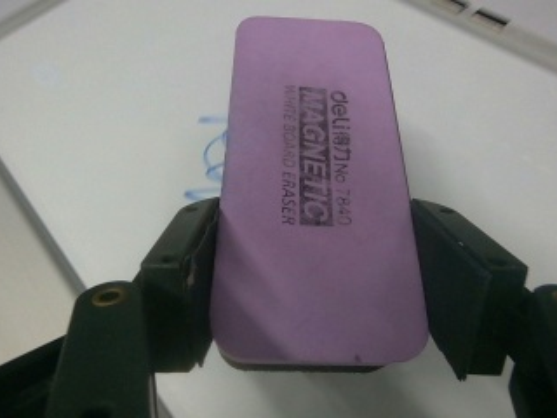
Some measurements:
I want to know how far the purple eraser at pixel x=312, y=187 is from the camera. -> 96 mm.
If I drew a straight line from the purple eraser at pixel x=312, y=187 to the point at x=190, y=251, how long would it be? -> 36 mm.
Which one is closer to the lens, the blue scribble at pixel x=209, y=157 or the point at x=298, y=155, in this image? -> The point at x=298, y=155.
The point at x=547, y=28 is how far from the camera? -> 217 mm.
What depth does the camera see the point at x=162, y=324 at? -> 72 mm.
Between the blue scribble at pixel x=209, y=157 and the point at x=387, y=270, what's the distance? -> 122 mm.
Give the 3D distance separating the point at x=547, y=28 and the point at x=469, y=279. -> 221 mm.
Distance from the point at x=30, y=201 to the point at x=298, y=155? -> 157 mm.
